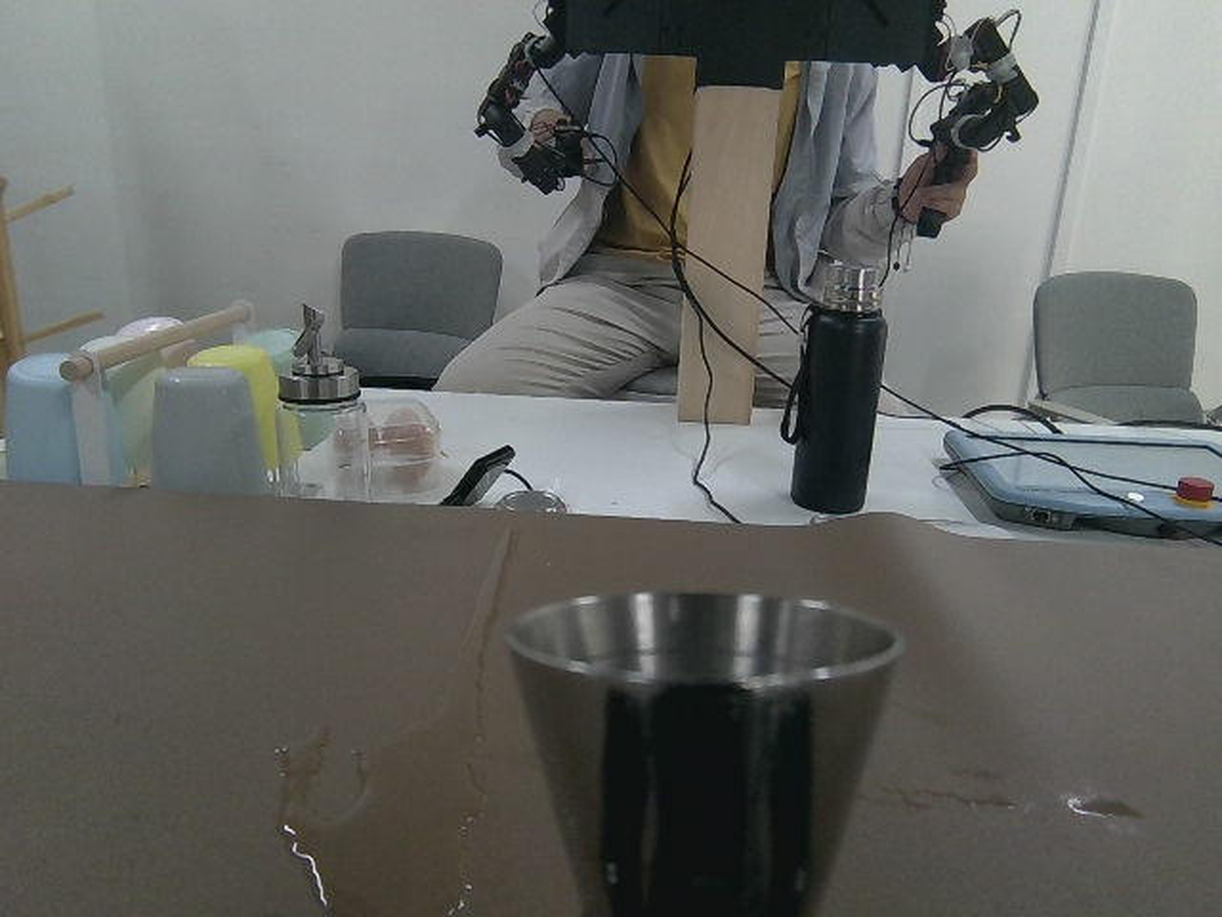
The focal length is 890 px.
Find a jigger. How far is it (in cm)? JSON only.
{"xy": [701, 725], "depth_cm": 18.3}
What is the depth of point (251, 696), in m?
0.339
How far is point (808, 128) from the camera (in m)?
1.360
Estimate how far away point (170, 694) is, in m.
0.339
